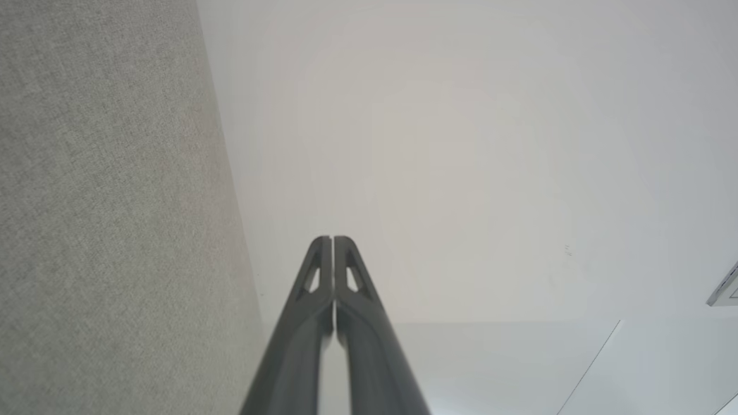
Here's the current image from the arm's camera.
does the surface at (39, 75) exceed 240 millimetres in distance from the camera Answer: No
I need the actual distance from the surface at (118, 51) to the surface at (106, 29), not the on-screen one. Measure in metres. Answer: 0.012 metres
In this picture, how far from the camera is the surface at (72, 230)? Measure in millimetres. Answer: 138 millimetres
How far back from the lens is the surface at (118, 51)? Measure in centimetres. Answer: 16.2 centimetres
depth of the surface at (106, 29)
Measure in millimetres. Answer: 153 millimetres
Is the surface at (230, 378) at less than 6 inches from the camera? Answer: No
